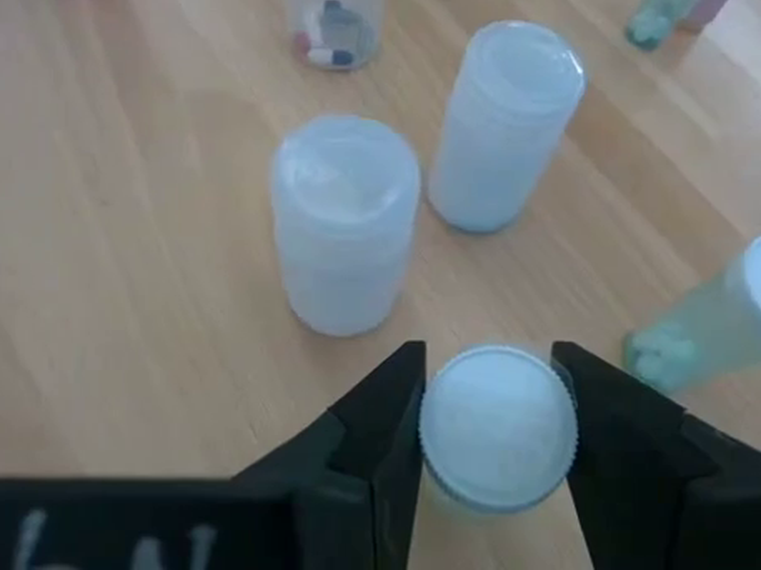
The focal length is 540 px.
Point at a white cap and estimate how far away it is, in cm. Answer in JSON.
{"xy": [453, 429], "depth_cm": 8.6}
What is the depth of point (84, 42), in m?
0.19
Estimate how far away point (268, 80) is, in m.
0.20
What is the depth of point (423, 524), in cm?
14.3
